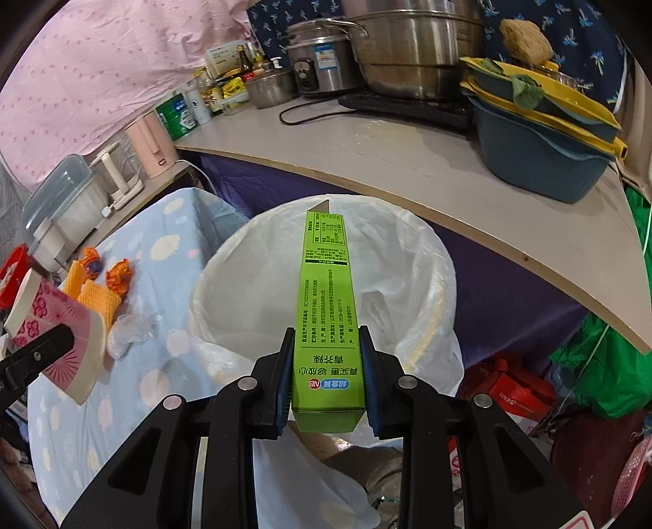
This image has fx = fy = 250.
<question>Locate the curved counter and estimate the distance from the camera (inches).</question>
<answer>(448, 179), 10.4 in</answer>
<question>Depth estimate for the long green box, please.</question>
<answer>4.6 in.</answer>
<question>Which is farther from the spot the photo was taken from, the spot at (316, 377) or the spot at (243, 123)?</question>
<answer>The spot at (243, 123).</answer>
<question>the depth at the bin near (416, 261)?</question>
<answer>8.9 in.</answer>
